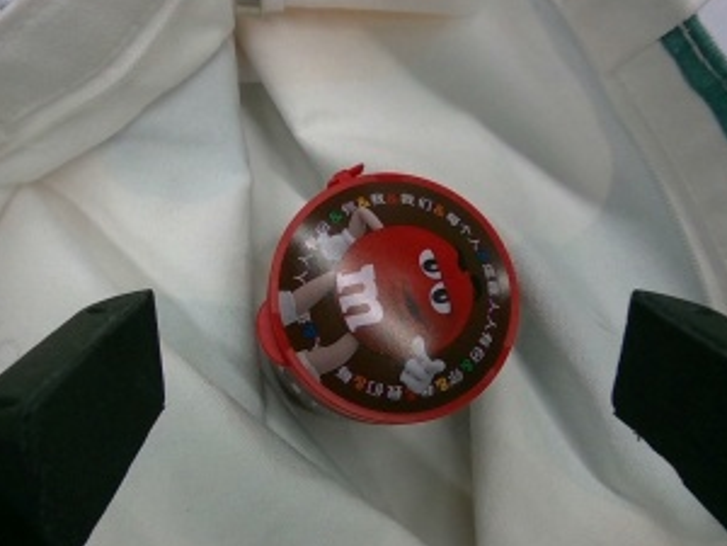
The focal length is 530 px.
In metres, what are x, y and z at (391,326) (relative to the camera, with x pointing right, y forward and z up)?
(0.007, 0.127, -0.013)

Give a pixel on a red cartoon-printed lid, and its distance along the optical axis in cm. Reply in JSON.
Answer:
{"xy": [388, 299], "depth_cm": 12.8}

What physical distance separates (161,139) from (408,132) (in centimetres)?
8.4

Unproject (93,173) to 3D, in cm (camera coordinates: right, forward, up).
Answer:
(-9.0, 17.3, 3.3)

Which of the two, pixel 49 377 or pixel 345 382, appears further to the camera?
pixel 345 382

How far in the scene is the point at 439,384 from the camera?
0.126 meters

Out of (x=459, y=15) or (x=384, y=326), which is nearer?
(x=384, y=326)

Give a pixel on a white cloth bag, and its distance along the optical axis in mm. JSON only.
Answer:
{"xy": [73, 207], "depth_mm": 172}

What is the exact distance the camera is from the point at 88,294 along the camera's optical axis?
0.155 metres

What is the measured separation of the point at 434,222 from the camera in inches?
5.38

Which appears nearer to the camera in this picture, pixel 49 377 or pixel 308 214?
pixel 49 377

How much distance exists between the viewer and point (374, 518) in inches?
5.65

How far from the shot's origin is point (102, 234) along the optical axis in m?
0.170

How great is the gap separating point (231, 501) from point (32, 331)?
0.260 ft

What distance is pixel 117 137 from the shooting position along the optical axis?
17.2 cm

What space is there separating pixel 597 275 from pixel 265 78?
132 mm

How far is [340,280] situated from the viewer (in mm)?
128

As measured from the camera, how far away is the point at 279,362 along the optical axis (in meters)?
0.128

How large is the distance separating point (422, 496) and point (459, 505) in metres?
0.013
